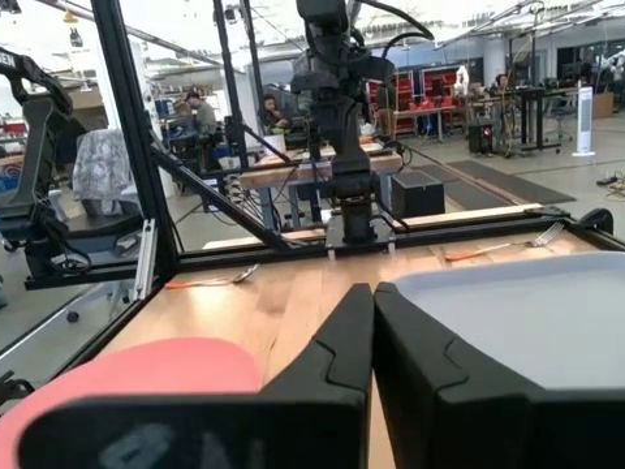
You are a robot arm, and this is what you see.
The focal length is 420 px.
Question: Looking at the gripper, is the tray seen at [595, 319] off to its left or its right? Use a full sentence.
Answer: To center on the tray seen at [595, 319], the arm must translate right.

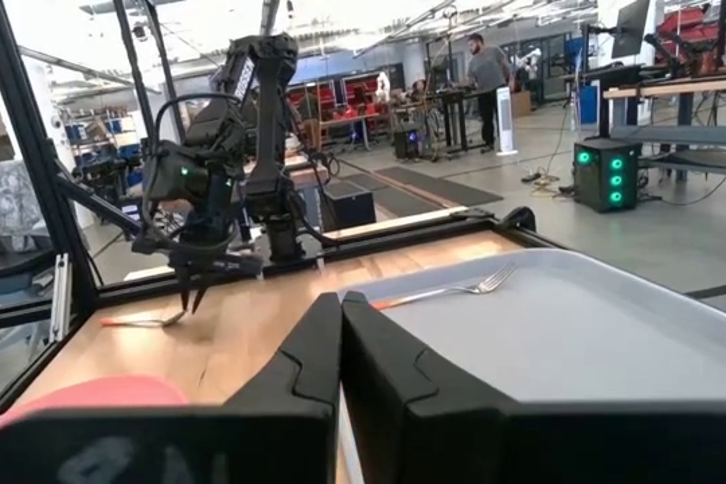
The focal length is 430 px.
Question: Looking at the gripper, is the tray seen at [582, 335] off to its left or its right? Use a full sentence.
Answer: To center on the tray seen at [582, 335], the arm must translate right.

